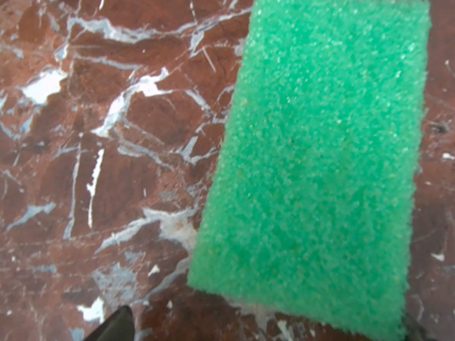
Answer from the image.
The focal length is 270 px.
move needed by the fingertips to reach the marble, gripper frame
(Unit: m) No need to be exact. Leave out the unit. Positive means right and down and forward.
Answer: (-0.10, -0.08, +0.08)
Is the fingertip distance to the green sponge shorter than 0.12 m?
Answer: yep
